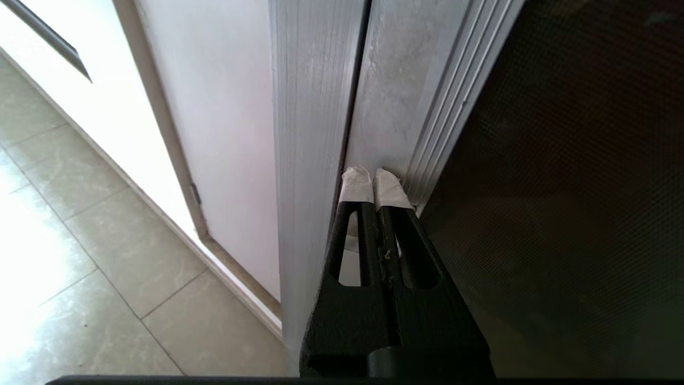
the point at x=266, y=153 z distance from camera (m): 0.61
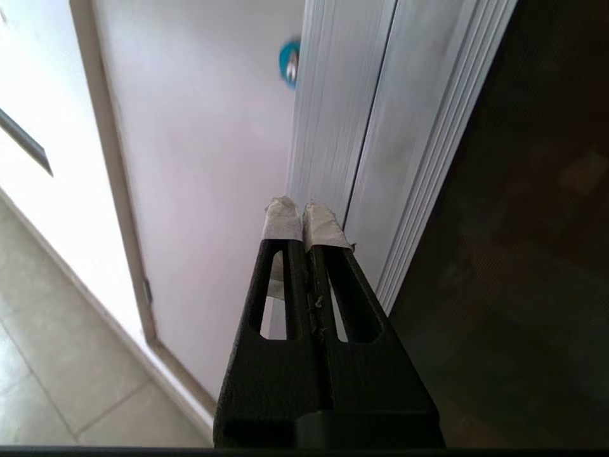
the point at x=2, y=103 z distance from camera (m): 1.53
